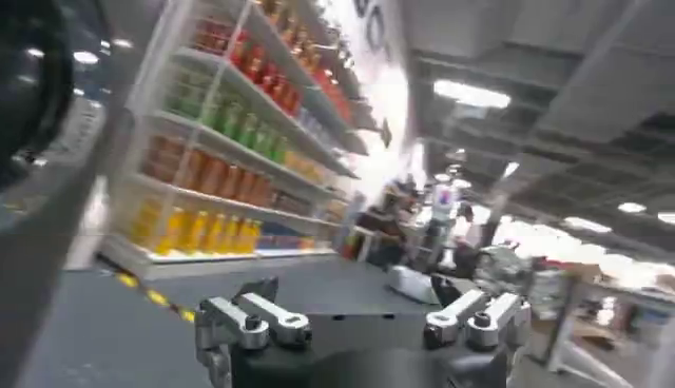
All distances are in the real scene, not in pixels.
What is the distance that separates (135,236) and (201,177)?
413mm

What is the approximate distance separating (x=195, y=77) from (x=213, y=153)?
0.382 m

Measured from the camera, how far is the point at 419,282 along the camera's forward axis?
4085 millimetres

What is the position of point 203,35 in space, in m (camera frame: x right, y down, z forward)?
(-0.652, -0.777, 1.630)

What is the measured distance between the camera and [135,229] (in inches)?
64.50

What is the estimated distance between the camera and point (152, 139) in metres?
1.667

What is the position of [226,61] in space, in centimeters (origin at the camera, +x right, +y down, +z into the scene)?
(-52.3, -63.0, 157.4)

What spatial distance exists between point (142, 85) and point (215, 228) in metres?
0.851

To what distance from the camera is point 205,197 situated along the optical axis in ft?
6.087

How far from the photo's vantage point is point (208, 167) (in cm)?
180.3

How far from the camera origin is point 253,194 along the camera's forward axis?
2.327 meters

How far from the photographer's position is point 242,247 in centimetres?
240.7

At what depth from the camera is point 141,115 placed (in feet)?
5.318

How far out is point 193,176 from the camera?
1.728 meters

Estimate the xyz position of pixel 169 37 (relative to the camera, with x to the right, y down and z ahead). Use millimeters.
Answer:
(-786, -744, 1576)
